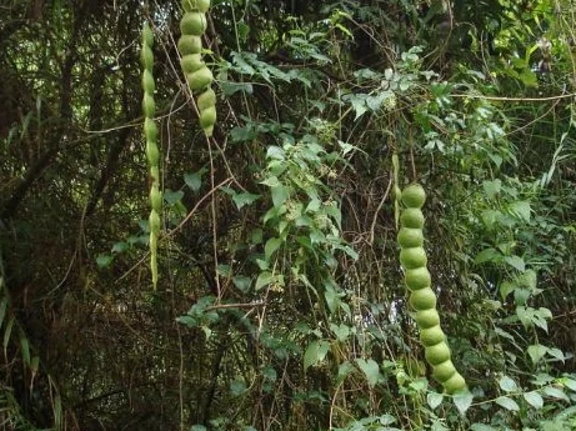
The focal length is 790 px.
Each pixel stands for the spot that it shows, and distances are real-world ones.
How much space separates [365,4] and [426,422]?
45.0 inches

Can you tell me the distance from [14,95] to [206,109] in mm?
697

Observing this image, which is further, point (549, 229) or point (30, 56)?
point (549, 229)

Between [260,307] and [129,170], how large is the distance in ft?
1.76

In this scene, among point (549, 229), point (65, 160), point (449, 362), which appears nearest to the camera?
point (449, 362)

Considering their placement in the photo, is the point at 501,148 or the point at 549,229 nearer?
the point at 501,148

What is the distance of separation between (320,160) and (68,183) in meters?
0.72

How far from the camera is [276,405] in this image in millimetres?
1886

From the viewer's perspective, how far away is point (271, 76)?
198 centimetres

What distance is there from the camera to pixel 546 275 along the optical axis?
8.29 ft

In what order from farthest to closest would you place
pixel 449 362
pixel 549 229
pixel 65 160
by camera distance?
1. pixel 549 229
2. pixel 65 160
3. pixel 449 362

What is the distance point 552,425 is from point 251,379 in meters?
0.73

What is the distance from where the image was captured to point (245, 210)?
198 centimetres

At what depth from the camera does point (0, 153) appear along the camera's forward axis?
202 cm

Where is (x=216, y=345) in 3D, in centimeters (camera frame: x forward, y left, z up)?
(203, 18, -33)

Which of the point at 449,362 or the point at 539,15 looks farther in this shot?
the point at 539,15

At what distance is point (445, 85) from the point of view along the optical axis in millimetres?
1875

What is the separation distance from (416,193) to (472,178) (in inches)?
17.7

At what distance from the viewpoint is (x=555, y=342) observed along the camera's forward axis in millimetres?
2527

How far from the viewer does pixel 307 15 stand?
2179mm

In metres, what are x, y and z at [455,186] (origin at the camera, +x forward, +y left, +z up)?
(2.13, -0.45, 0.08)

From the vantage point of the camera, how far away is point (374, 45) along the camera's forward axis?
7.19 feet

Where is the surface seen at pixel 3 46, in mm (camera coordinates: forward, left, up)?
(2015, 727, 431)
